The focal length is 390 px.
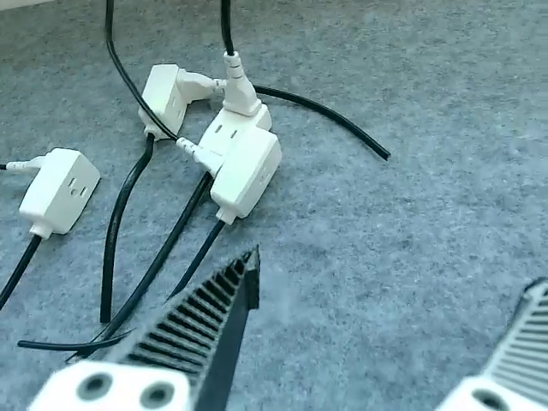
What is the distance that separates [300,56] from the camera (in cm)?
29.8

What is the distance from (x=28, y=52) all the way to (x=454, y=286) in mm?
395

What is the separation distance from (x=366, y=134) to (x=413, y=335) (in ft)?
0.40

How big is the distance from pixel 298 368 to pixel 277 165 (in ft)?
0.37

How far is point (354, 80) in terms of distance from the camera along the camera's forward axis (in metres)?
0.28

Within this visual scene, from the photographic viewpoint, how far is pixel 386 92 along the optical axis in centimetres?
26.4

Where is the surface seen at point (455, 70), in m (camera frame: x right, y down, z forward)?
(0.124, -0.093, 0.264)

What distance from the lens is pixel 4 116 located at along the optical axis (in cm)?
31.3

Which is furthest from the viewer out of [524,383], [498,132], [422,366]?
[498,132]

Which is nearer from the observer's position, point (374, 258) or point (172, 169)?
point (374, 258)

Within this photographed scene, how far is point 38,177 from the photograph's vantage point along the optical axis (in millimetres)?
232

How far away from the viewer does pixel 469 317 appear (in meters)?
0.18

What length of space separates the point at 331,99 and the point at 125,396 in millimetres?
235

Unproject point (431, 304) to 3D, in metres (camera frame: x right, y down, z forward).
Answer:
(0.075, 0.046, 0.184)

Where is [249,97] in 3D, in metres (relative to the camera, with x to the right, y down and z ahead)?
(-0.015, -0.067, 0.235)

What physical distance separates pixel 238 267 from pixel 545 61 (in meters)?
0.26

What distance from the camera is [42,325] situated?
0.21 metres

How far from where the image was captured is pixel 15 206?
10.25 inches

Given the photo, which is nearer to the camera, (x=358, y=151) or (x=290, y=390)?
(x=290, y=390)

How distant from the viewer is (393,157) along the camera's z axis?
234 millimetres

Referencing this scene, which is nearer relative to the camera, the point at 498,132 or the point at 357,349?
the point at 357,349

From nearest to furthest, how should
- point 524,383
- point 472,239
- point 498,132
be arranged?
point 524,383 < point 472,239 < point 498,132
